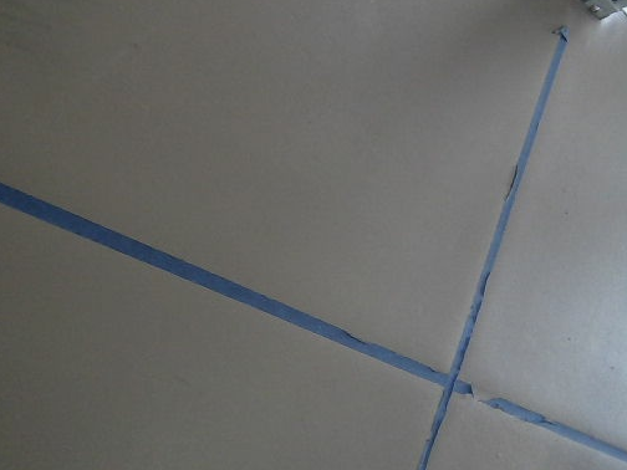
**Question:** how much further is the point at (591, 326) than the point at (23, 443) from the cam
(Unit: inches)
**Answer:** About 9.2 in.

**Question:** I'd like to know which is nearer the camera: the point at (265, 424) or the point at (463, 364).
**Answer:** The point at (265, 424).

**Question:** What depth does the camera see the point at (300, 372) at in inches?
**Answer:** About 15.6 in.

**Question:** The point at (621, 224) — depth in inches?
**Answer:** About 22.5 in.

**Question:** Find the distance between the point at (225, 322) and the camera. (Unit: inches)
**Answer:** About 14.6 in.

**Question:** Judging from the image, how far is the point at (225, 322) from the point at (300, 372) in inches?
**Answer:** About 2.6 in.

